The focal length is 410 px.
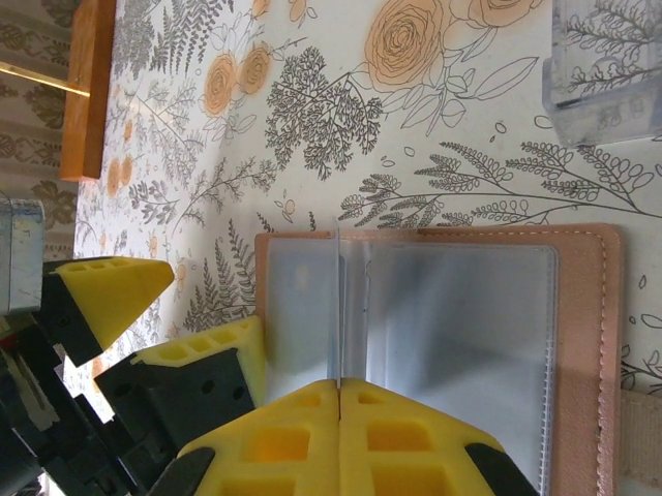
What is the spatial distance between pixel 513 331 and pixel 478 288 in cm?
1.6

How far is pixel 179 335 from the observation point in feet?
0.926

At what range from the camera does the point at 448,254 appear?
135mm

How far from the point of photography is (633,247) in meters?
0.101

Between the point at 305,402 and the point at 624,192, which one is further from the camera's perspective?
the point at 624,192

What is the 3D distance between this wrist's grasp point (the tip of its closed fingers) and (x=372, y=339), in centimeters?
6.3

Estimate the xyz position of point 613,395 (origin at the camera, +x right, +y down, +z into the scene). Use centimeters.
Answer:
(7.1, 3.8, 10.2)

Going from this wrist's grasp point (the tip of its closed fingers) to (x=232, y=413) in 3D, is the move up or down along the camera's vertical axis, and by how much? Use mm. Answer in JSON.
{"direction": "down", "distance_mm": 34}

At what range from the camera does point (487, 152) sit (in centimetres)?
13.0

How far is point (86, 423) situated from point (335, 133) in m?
0.156

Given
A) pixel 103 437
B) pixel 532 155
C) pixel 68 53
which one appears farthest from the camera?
pixel 68 53

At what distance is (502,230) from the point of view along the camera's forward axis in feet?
0.406

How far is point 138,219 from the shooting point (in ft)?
1.160

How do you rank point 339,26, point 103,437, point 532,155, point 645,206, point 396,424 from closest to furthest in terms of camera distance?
point 396,424 < point 645,206 < point 532,155 < point 103,437 < point 339,26

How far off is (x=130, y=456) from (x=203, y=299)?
12.4 cm

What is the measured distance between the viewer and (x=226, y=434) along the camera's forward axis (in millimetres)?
68

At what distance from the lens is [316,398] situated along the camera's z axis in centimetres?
8.1

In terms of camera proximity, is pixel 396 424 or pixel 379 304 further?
pixel 379 304

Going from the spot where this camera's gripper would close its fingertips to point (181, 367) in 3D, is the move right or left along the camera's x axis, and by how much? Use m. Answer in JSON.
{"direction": "left", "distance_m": 0.058}

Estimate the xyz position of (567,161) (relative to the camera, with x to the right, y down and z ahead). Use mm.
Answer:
(66, -24, 113)

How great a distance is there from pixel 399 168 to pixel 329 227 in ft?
0.141

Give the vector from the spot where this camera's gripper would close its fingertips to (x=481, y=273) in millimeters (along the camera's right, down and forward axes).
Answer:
(45, -28, 33)

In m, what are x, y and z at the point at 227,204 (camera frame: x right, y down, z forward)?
(-0.065, -0.026, 0.245)

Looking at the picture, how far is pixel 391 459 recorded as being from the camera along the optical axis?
0.197 ft

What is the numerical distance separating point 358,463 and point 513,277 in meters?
0.081

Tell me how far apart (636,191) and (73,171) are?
52.0cm

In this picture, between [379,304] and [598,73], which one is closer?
[598,73]
